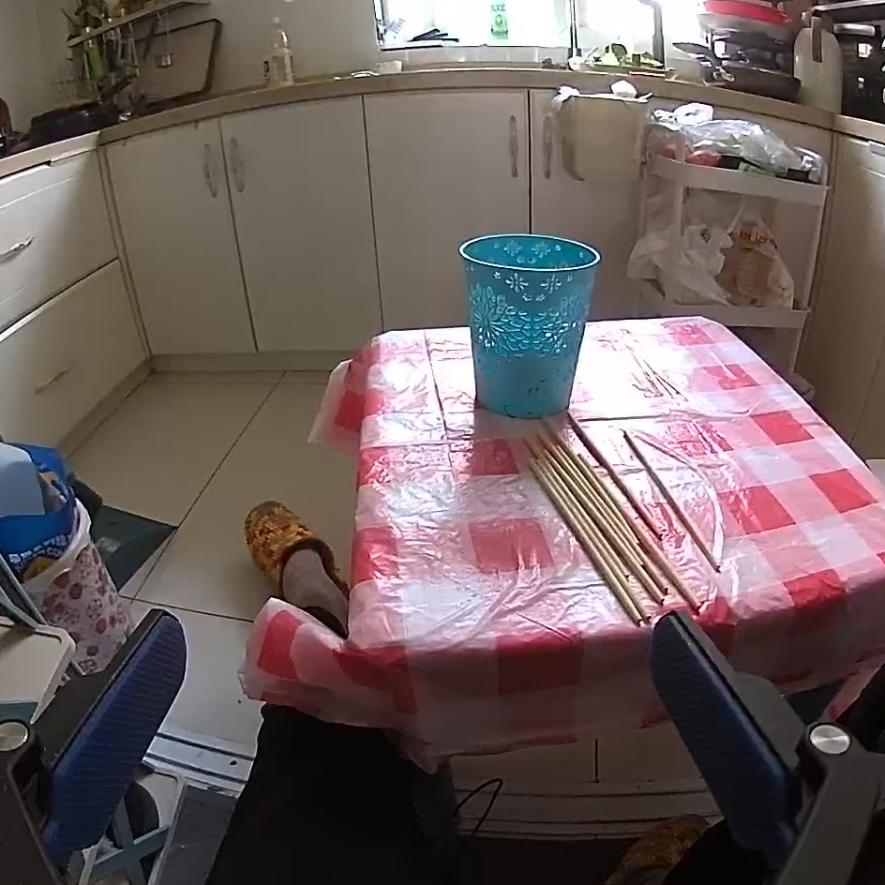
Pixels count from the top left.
Query: Is the blue basket small enough across to fit a 0.06 meters opening?
Result: no
Query: What's the depth to the table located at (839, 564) (m)? Round it.
Result: Its depth is about 0.36 meters.
Query: how far away is the blue basket from the camera in this shot
Give it in m. Round it.
Result: 0.51 meters or so.
Query: What's the distance from my viewpoint to the chopsticks (m)? Round it.
Result: It's 0.45 meters away.
